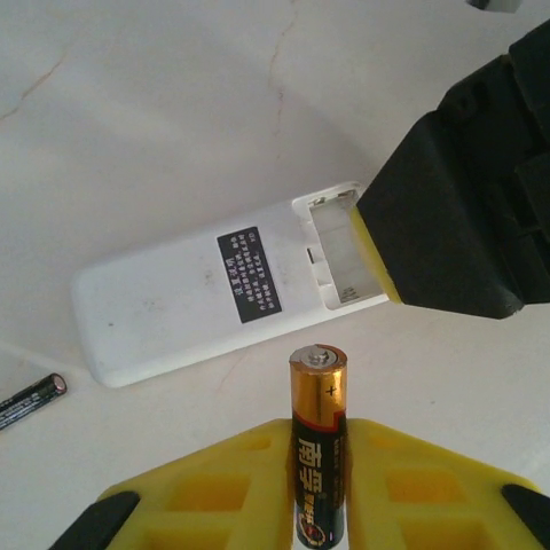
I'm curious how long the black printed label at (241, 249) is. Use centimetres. 3.7 cm
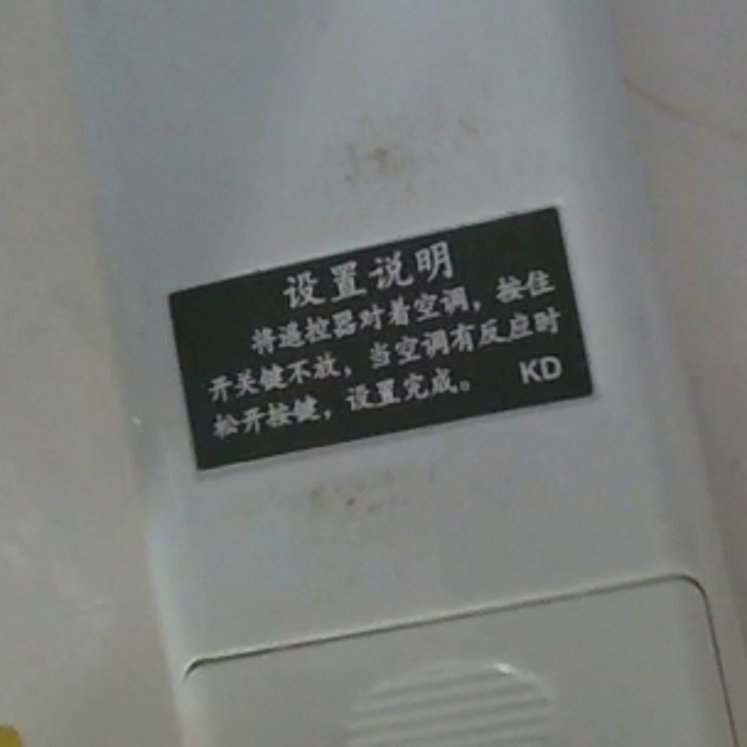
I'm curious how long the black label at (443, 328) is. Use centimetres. 3.7 cm
